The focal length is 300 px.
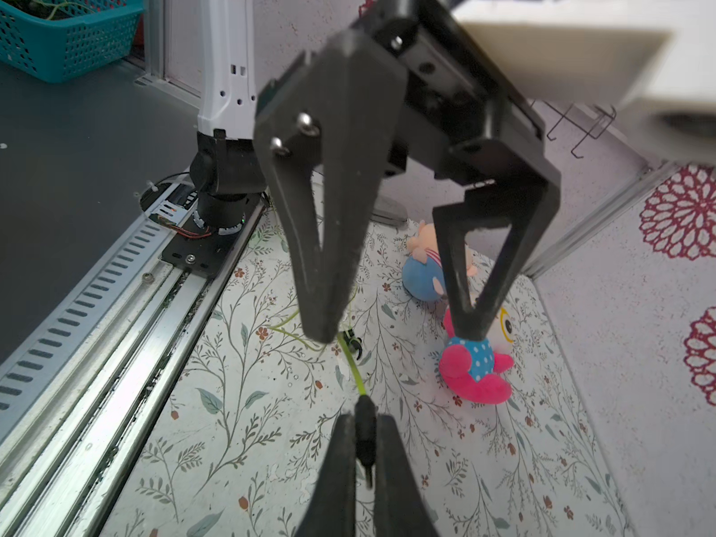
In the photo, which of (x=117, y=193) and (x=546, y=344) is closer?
(x=117, y=193)

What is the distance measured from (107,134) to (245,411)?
463 mm

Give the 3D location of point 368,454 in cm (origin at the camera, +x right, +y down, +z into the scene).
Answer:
(0.3, 5.3, 9.3)

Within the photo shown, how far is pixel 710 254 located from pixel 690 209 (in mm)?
103

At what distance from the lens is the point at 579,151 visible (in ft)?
2.095

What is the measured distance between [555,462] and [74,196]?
0.800 meters

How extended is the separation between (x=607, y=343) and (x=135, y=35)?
1.157 meters

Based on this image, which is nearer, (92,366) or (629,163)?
(92,366)

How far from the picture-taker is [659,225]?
620 mm

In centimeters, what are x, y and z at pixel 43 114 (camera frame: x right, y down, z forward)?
(-46.2, -21.2, 45.2)

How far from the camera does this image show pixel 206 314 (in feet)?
1.276

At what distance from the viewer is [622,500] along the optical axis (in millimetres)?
504

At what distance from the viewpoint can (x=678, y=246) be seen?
0.579 meters

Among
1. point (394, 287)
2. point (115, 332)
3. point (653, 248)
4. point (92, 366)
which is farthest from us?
point (653, 248)

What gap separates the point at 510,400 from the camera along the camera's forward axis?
1.728ft

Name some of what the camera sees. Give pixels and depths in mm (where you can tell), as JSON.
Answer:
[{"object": "thin pale yellow-green earphone cable", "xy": [352, 368]}, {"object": "tiny dark plug", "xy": [365, 447], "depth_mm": 92}]

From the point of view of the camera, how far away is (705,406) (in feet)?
1.561

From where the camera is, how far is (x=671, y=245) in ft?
1.934
